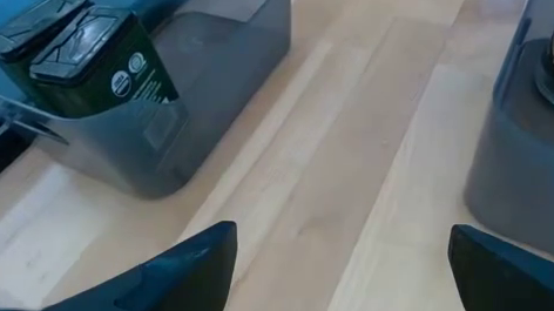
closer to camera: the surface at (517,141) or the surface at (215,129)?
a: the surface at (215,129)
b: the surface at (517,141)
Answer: b
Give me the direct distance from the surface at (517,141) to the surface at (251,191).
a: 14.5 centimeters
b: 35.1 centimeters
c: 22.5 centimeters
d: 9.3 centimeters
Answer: a
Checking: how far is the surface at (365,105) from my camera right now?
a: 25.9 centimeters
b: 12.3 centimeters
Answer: a
